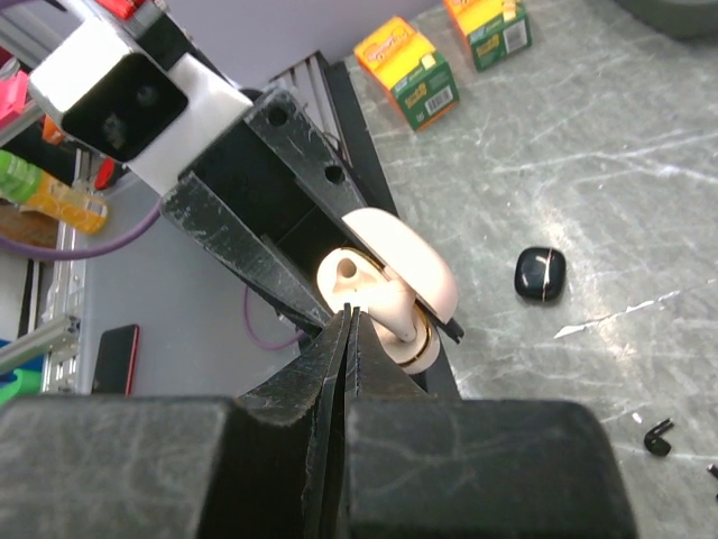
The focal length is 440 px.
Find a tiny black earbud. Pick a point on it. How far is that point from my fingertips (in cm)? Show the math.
Where the fingertips would meet: pixel (351, 322), depth ≈ 14.9 cm
Tiny black earbud: pixel (659, 448), depth ≈ 34.0 cm
Ahead = object depth - fingertip depth = 34.0 - 14.9 = 19.1 cm
Right of the fingertips ≈ 23.3 cm
Down from the fingertips ≈ 12.3 cm
Total distance = √(ahead² + right² + down²) = √(19.1² + 23.3² + 12.3²) = 32.5 cm
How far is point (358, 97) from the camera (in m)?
0.637
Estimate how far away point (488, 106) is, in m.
0.534
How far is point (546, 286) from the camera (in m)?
0.407
